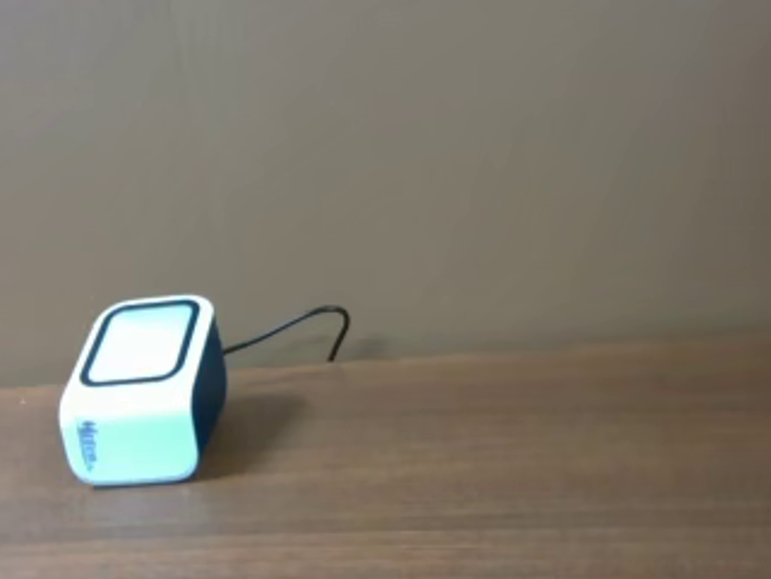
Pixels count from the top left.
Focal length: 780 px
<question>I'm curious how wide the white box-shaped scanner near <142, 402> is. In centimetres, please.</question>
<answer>10.1 cm.</answer>
